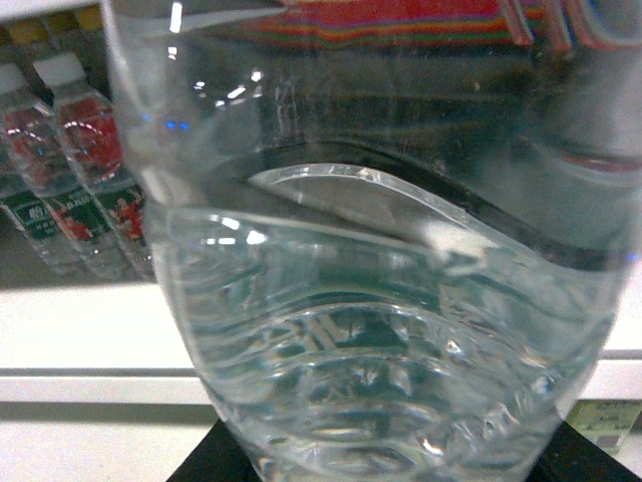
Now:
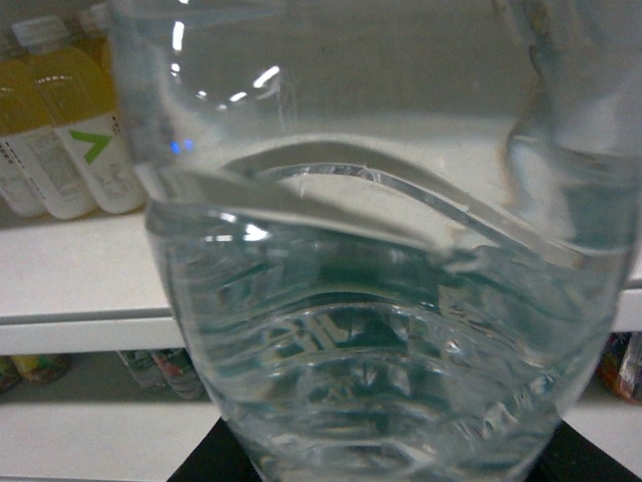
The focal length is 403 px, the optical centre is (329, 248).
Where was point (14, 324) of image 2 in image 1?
out of view
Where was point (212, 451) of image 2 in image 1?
on the gripper
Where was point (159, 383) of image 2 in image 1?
[71, 262]
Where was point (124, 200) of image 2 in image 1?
out of view
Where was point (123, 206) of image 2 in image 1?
out of view
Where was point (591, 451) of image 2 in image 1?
on the gripper
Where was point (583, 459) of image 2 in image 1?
on the gripper
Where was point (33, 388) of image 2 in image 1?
out of view
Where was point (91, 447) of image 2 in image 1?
out of view
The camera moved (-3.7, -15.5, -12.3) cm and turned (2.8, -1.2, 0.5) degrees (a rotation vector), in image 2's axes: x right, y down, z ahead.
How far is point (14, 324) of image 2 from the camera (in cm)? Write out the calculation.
Same point in image 1: out of view, so can't triangulate
Estimated depth ~ 32.2 cm
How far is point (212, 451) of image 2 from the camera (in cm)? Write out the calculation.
Same point in image 1: it moves with the camera, so can't triangulate
Estimated depth ~ 6.4 cm
